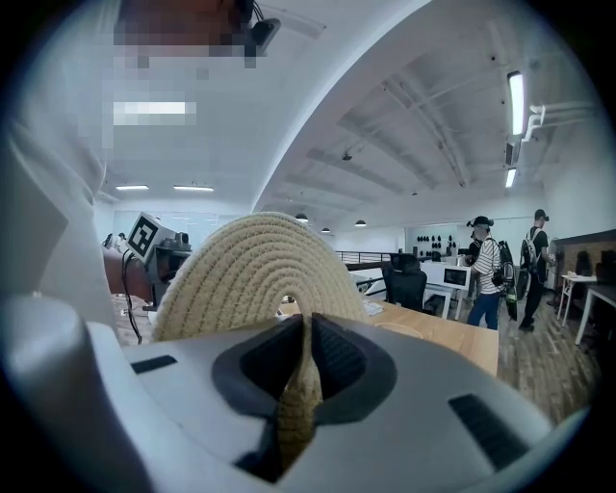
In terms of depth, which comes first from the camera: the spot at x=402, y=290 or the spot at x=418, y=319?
The spot at x=418, y=319

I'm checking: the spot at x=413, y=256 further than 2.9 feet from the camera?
Yes

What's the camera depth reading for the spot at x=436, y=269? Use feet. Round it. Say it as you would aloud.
Five feet

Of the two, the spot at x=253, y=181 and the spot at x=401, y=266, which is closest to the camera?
The spot at x=401, y=266

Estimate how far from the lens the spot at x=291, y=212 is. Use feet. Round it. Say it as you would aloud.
Twenty-three feet

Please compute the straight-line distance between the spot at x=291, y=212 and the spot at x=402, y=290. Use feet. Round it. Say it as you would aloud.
Twenty-one feet

